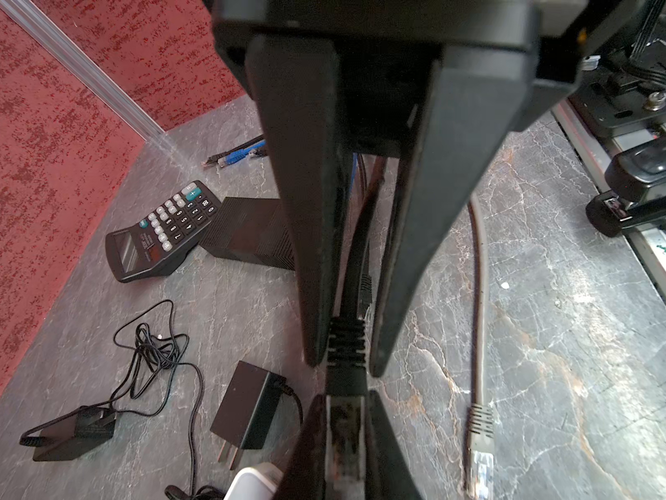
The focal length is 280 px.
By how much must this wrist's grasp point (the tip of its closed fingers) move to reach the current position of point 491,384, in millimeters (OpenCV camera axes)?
(96, 28, 77)

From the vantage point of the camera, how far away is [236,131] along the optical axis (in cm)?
49.8

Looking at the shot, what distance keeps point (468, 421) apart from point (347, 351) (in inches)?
5.12

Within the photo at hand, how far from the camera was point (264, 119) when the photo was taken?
0.07m

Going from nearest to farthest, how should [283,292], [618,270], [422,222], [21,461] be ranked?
[422,222] < [618,270] < [283,292] < [21,461]

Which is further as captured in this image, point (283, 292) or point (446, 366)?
point (283, 292)

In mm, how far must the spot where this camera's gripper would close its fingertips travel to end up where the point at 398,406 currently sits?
113

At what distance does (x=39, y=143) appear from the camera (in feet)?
1.69

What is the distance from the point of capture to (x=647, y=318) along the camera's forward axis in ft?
0.51

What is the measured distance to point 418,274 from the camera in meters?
0.07

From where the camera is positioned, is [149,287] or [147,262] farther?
[149,287]

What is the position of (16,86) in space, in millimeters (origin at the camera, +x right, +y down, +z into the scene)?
(-539, -261, 502)

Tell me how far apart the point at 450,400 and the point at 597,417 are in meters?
0.07

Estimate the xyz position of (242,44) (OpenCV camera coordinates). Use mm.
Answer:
(-21, -45, 67)

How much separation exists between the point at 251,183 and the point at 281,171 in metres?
0.35

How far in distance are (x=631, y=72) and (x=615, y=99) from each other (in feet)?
0.07

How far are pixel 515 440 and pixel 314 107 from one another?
19.2 cm

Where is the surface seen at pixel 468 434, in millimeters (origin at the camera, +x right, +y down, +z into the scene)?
(81, 103, 165)

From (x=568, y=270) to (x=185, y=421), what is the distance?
32.4 cm

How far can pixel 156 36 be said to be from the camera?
551 millimetres

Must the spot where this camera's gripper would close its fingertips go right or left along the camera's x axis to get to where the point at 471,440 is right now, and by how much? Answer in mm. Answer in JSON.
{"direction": "right", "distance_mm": 75}

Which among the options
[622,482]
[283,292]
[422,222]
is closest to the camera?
[422,222]

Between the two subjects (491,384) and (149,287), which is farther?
(149,287)

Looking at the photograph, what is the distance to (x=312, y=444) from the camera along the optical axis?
2.82 inches

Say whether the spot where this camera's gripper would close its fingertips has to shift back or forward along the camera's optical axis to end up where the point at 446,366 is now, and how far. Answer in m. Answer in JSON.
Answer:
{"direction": "forward", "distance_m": 0.093}

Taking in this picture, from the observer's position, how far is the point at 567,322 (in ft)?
0.56

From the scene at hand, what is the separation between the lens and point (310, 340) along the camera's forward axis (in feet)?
0.27
